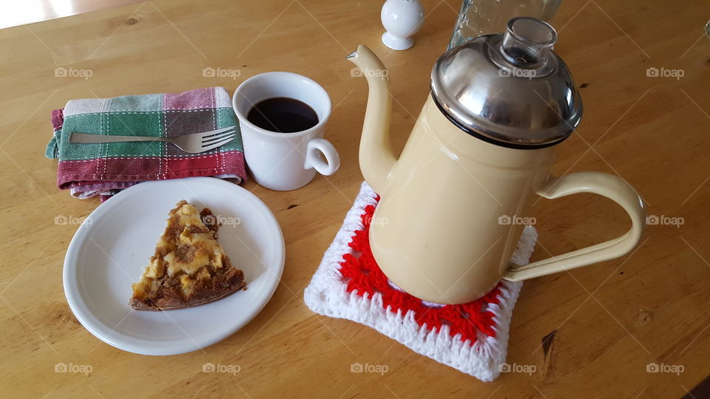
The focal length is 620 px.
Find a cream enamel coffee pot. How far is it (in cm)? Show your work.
Pixel: (478, 165)
Endpoints: (425, 298), (536, 19)
Span in pixels = √((536 - 425)² + (298 - 19)²) = 300 px
True span ≈ 21.6 cm
Distance = focal length · true span / span in pixels = 620 · 21.6 / 300 = 44.6 cm
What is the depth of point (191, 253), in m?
0.54
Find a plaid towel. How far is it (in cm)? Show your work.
Pixel: (143, 155)
Endpoints: (45, 152), (237, 125)
Span in pixels = √((237 - 45)² + (152 - 125)²) = 194 px
True span ≈ 19.7 cm
Distance = focal length · true span / span in pixels = 620 · 19.7 / 194 = 63.0 cm
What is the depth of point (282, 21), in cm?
81.8
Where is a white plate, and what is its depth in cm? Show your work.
Pixel: (132, 250)
Endpoints: (65, 291), (282, 235)
Span in pixels = √((282 - 65)² + (291 - 235)²) = 224 px
True span ≈ 20.0 cm
Distance = focal length · true span / span in pixels = 620 · 20.0 / 224 = 55.4 cm
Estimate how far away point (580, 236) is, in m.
0.64
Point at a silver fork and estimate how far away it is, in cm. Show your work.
Pixel: (181, 141)
Endpoints: (69, 138), (233, 138)
Span in pixels = 233 - 69 = 164 px
True span ≈ 16.9 cm
Distance = focal length · true span / span in pixels = 620 · 16.9 / 164 = 63.9 cm
